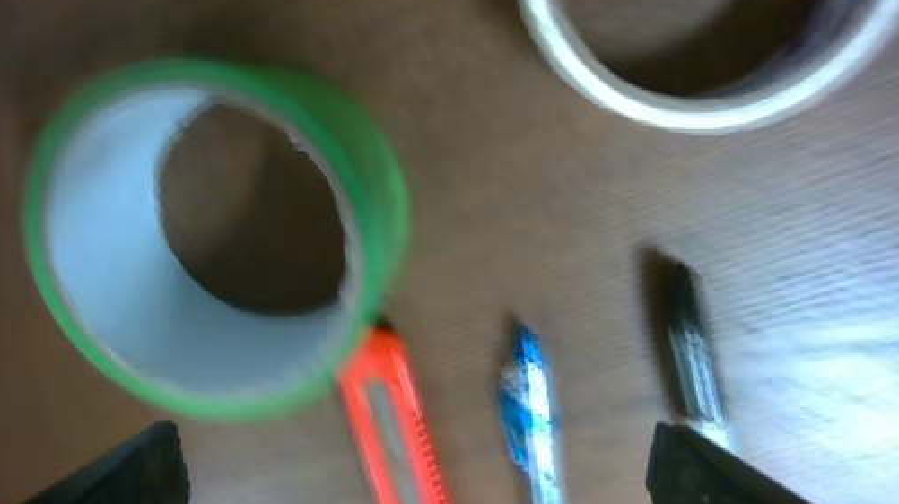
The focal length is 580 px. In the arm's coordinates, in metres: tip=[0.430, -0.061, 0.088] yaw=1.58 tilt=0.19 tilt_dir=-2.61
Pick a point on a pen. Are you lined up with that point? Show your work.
Pen: pixel (524, 377)
Where the gripper would land: (452, 269)
Error right in the picture ~ 0.024 m
Error up in the picture ~ -0.035 m
Picture right, in the arm's axes = (cos(yaw), sin(yaw)) = (cos(1.58), sin(1.58)) = (-0.009, 1.000)
Picture up, in the arm's axes = (-sin(yaw), cos(yaw)) = (-1.000, -0.009)
Move = error right * picture right + error up * picture up = 0.024 * (-0.009, 1.000) + (-0.035) * (-1.000, -0.009) = (0.035, 0.024) m
Goal = tip + move = (0.430, -0.061) + (0.035, 0.024) = (0.465, -0.037) m
Distance to move = sqrt(0.035**2 + 0.024**2) = 0.042 m
Lined up (within 0.02 m)? 0.042 >= 0.02, so no
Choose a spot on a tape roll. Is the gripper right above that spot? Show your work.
Tape roll: pixel (221, 363)
Where the gripper would land: (452, 269)
Error right in the picture ~ -0.063 m
Error up in the picture ~ -0.017 m
Picture right, in the arm's axes = (cos(yaw), sin(yaw)) = (cos(1.58), sin(1.58)) = (-0.009, 1.000)
Picture up, in the arm's axes = (-sin(yaw), cos(yaw)) = (-1.000, -0.009)
Move = error right * picture right + error up * picture up = -0.063 * (-0.009, 1.000) + (-0.017) * (-1.000, -0.009) = (0.018, -0.063) m
Goal = tip + move = (0.430, -0.061) + (0.018, -0.063) = (0.448, -0.124) m
Distance to move = sqrt(0.018**2 + (-0.063)**2) = 0.066 m
Lined up (within 0.02 m)? 0.066 >= 0.02, so no
